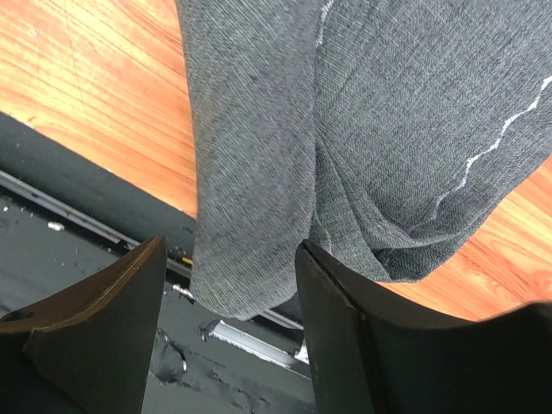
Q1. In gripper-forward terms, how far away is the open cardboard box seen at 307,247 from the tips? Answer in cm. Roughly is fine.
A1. Not in frame

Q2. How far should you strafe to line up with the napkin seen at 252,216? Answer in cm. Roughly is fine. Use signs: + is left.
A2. -1

